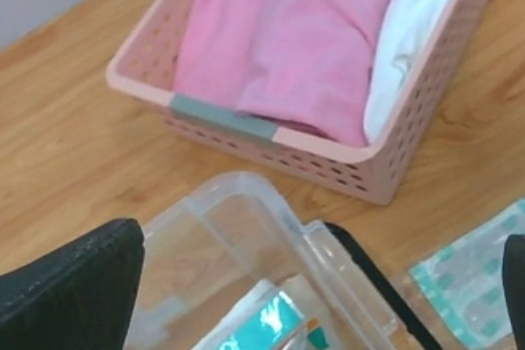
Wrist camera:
Q: Determine how far the end effector tips are from the teal packet seen at (460, 278). Give it in mm. Roughly is fine.
A: The fingertips are 256 mm from the teal packet seen at (460, 278).
